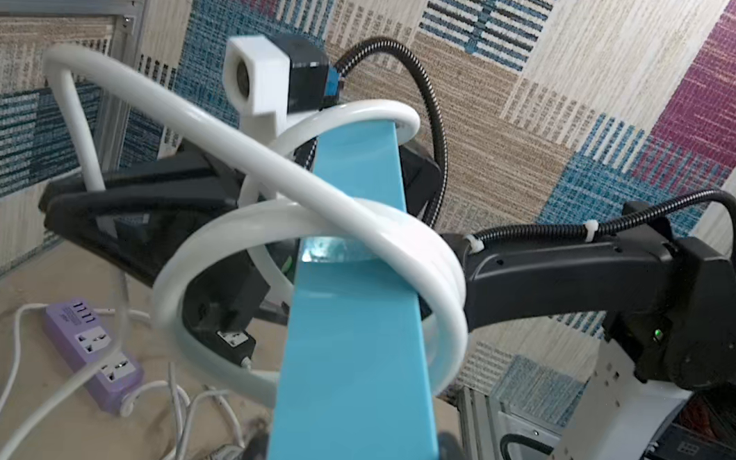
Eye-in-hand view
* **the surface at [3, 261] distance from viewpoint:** 66.7 cm
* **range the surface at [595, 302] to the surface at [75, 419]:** 55.0 cm
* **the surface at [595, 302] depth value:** 39.1 cm
